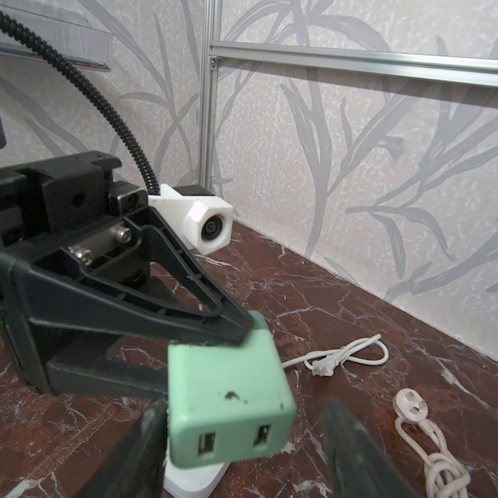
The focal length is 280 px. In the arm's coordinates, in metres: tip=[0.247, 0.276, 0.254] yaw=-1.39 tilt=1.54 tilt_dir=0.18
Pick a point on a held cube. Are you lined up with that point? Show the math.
Held cube: at (228, 405)
Going straight down, the gripper lands at: (238, 411)
Error right in the picture ≈ -0.004 m
Error up in the picture ≈ -0.003 m
Picture right, in the arm's axes = (cos(yaw), sin(yaw)) = (cos(-1.39), sin(-1.39)) = (0.180, -0.984)
Picture up, in the arm's axes = (-sin(yaw), cos(yaw)) = (0.984, 0.180)
Move = error right × picture right + error up × picture up = -0.004 × (0.180, -0.984) + (-0.003) × (0.984, 0.180) = (-0.004, 0.003) m
Target = tip + move = (0.247, 0.276) + (-0.004, 0.003) = (0.243, 0.279) m
Length of the move = √((-0.004)² + 0.003²) = 0.005 m
Lined up (within 0.02 m)? 0.005 < 0.02, so yes
